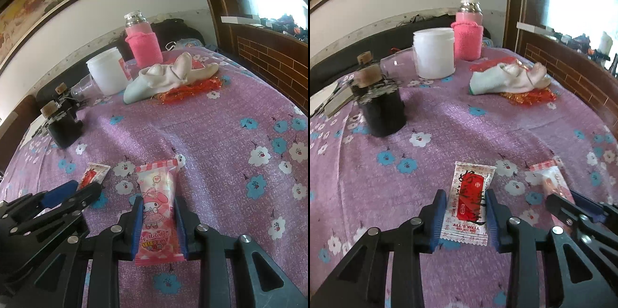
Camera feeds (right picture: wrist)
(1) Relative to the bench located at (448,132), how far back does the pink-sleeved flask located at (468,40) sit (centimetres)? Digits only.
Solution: 10.8
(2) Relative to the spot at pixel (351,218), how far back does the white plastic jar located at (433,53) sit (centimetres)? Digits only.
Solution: 10.9
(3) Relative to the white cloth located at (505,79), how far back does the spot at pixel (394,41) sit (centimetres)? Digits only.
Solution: 64.3
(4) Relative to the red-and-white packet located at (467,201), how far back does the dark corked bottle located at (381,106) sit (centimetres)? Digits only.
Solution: 3.1
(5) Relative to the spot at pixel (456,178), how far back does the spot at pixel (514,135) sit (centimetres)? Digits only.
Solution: 3.3
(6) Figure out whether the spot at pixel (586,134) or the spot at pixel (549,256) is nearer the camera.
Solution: spot at pixel (549,256)
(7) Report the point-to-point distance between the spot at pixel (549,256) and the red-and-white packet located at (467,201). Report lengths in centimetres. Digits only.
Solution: 7.7
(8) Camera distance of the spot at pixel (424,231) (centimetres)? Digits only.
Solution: 7.0
